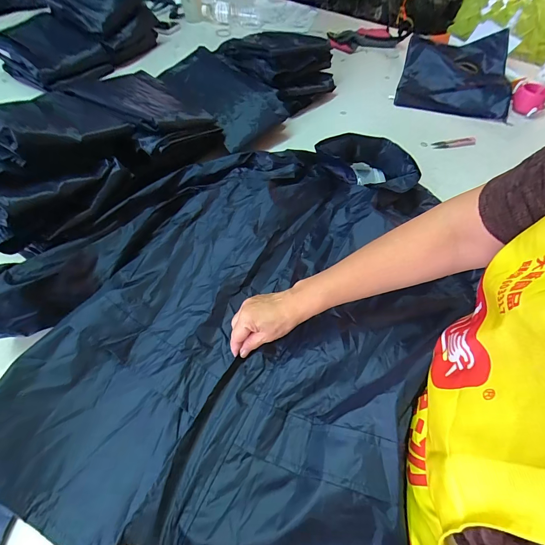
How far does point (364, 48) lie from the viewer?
3.375 feet

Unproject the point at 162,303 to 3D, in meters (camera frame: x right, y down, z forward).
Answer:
(-0.170, 0.047, 0.457)

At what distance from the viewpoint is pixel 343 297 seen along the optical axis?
14.70 inches

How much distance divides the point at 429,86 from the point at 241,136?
2.008 ft

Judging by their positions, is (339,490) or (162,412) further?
(162,412)

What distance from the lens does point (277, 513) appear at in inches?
12.56

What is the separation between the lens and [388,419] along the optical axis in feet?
1.111

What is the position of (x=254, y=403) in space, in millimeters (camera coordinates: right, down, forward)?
(-24, 174, 395)

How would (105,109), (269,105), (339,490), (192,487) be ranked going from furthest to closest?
1. (269,105)
2. (105,109)
3. (192,487)
4. (339,490)

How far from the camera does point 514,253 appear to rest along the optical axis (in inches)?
9.71

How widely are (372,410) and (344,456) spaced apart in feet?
0.197

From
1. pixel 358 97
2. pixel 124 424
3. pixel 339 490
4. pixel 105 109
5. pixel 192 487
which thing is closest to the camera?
pixel 339 490

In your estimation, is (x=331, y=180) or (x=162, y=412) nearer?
(x=162, y=412)

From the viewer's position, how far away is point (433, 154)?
0.709 m

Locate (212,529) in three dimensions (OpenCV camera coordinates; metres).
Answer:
(-0.065, 0.279, 0.322)

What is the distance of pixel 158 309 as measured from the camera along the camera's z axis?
452 mm

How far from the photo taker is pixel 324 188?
58.0cm

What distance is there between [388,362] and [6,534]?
48.6 centimetres

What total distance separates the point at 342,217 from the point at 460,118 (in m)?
0.536

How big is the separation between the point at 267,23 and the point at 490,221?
1.330 meters

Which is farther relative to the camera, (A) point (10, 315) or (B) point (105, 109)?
(B) point (105, 109)

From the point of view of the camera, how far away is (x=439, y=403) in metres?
0.245

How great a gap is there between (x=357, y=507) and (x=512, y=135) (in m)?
0.898
